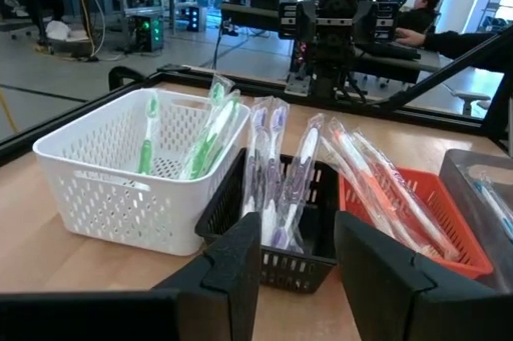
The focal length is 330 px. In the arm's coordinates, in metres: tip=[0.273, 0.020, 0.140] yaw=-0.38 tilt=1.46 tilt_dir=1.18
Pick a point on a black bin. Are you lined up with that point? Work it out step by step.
Black bin: at (228, 199)
Going straight down, the gripper lands: below the image
Gap right in the image ~ -0.033 m
Gap up in the image ~ 0.168 m
Image right, in the arm's axes = (cos(yaw), sin(yaw)) = (cos(-0.38), sin(-0.38)) = (0.929, -0.371)
Image up, in the arm's axes = (-sin(yaw), cos(yaw)) = (0.371, 0.929)
Move = gap right * image right + gap up * image up = -0.033 * (0.929, -0.371) + 0.168 * (0.371, 0.929) = (0.032, 0.168) m
Target = tip + move = (0.273, 0.020) + (0.032, 0.168) = (0.305, 0.188) m
Length of the move = sqrt(0.032**2 + 0.168**2) = 0.171 m
Lined up (within 0.02 m)? 0.171 >= 0.02, so no
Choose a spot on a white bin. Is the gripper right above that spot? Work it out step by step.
White bin: at (93, 183)
Going straight down, the gripper lands: below the image
Gap right in the image ~ -0.132 m
Gap up in the image ~ 0.121 m
Image right, in the arm's axes = (cos(yaw), sin(yaw)) = (cos(-0.38), sin(-0.38)) = (0.929, -0.371)
Image up, in the arm's axes = (-sin(yaw), cos(yaw)) = (0.371, 0.929)
Move = gap right * image right + gap up * image up = -0.132 * (0.929, -0.371) + 0.121 * (0.371, 0.929) = (-0.078, 0.161) m
Target = tip + move = (0.273, 0.020) + (-0.078, 0.161) = (0.195, 0.181) m
Length of the move = sqrt((-0.078)**2 + 0.161**2) = 0.179 m
Lined up (within 0.02 m)? 0.179 >= 0.02, so no
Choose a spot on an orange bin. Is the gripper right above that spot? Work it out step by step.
Orange bin: at (458, 243)
Going straight down, the gripper lands: below the image
Gap right in the image ~ 0.168 m
Gap up in the image ~ 0.130 m
Image right, in the arm's axes = (cos(yaw), sin(yaw)) = (cos(-0.38), sin(-0.38)) = (0.929, -0.371)
Image up, in the arm's axes = (-sin(yaw), cos(yaw)) = (0.371, 0.929)
Move = gap right * image right + gap up * image up = 0.168 * (0.929, -0.371) + 0.130 * (0.371, 0.929) = (0.204, 0.058) m
Target = tip + move = (0.273, 0.020) + (0.204, 0.058) = (0.477, 0.078) m
Length of the move = sqrt(0.204**2 + 0.058**2) = 0.212 m
Lined up (within 0.02 m)? 0.212 >= 0.02, so no
